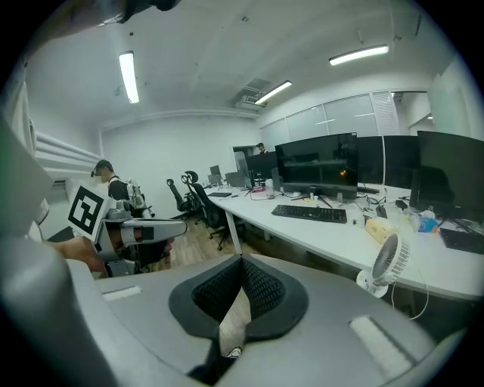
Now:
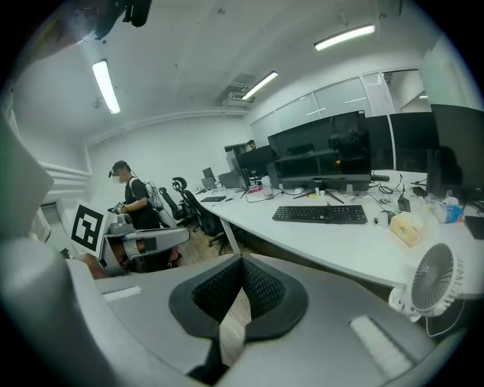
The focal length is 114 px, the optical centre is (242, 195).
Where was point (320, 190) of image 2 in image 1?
[314, 195]
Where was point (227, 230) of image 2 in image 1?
[230, 222]
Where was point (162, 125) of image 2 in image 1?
[176, 120]
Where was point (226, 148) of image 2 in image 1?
[234, 148]
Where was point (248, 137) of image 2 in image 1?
[257, 140]
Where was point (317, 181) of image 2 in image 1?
[312, 187]
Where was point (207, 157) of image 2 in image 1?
[215, 155]
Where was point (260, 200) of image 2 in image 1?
[262, 199]
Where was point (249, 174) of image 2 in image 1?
[255, 175]
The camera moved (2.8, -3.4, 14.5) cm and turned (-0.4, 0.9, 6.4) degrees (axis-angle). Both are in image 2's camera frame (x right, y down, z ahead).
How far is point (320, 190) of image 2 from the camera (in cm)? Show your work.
Same point in image 1: (314, 195)
Lens distortion: too large to triangulate
Estimated depth ≈ 69.7 cm
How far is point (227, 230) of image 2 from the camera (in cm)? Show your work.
Same point in image 1: (230, 222)
Lens distortion: small
With the camera's turn undone = (230, 222) rotated by (0.4, -0.9, -6.4) degrees = (231, 222)
Disparity in y = 222 - 230 = -8 px, too small to triangulate
Estimated depth ≈ 106.8 cm
